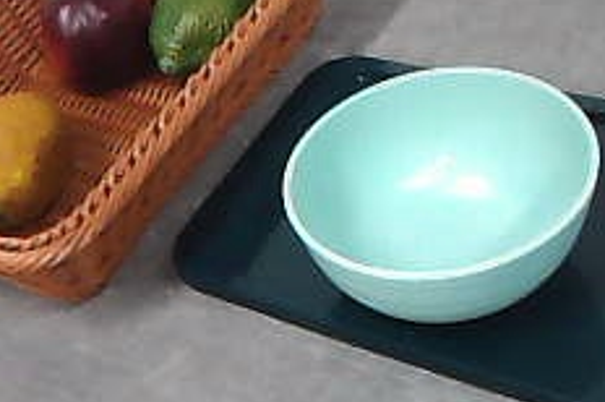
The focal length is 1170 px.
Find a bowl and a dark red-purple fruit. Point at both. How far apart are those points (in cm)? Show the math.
Bowl: pixel (439, 194), depth ≈ 50.8 cm
Dark red-purple fruit: pixel (92, 24), depth ≈ 59.5 cm
Offset in the image plane ≈ 18.0 cm
Depth offset = 59.5 − 50.8 = 8.7 cm
Distance = √(offset in the image plane² + depth offset²) = √(18.0² + 8.7²) = 20.0 cm
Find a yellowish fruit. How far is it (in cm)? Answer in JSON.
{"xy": [6, 155], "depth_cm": 54.6}
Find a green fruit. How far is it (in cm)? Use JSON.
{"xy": [207, 3], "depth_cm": 57.9}
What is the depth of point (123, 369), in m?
0.516
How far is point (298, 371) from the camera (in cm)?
48.9
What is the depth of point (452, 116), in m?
0.500
